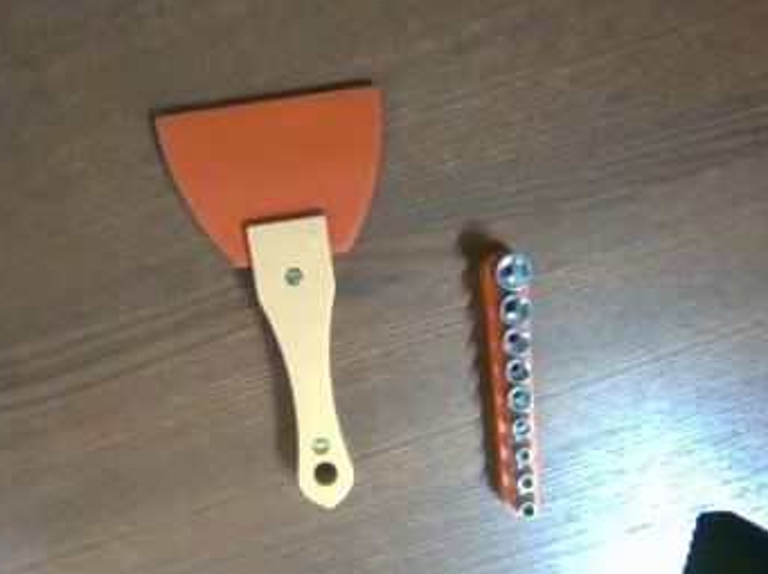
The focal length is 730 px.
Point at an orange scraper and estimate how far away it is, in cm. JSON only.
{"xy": [273, 158], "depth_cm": 31.9}
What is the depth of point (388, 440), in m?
0.34
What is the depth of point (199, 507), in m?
0.34
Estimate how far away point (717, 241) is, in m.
0.34
